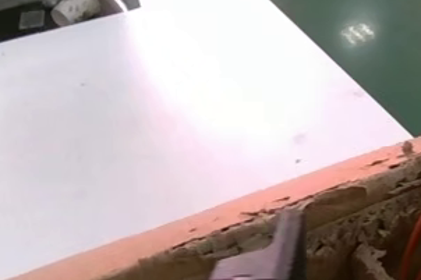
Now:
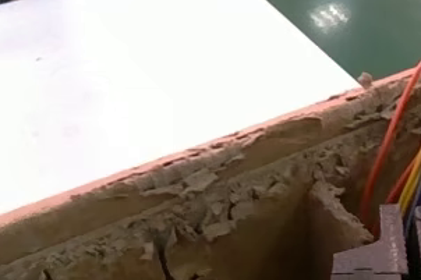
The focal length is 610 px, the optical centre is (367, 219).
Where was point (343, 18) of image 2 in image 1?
[372, 39]
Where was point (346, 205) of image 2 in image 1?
[387, 268]
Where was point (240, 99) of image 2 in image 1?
[274, 128]
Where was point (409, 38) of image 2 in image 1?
out of view
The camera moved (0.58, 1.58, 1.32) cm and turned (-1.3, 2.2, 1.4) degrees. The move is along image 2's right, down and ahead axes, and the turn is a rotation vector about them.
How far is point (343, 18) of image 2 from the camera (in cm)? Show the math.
Same point in image 1: (372, 39)
Lens distortion: small
Corrected for the turn = (372, 39) rotated by (1.3, -2.2, -1.4) degrees = (344, 24)
Shift in y = 24 - 18 = 6 px, too small to triangulate
Depth ≈ 196.0 cm
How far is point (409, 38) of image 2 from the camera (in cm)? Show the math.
Same point in image 1: out of view, so can't triangulate
Depth ≈ 189.4 cm
